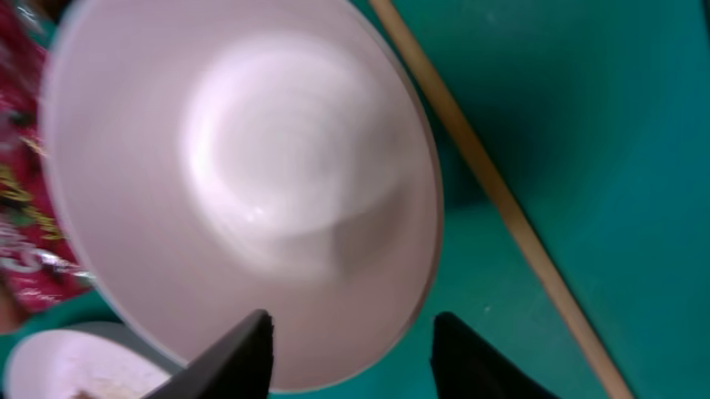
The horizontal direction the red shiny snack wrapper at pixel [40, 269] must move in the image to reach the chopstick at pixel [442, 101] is right.
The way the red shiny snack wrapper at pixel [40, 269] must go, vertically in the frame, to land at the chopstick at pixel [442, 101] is up.
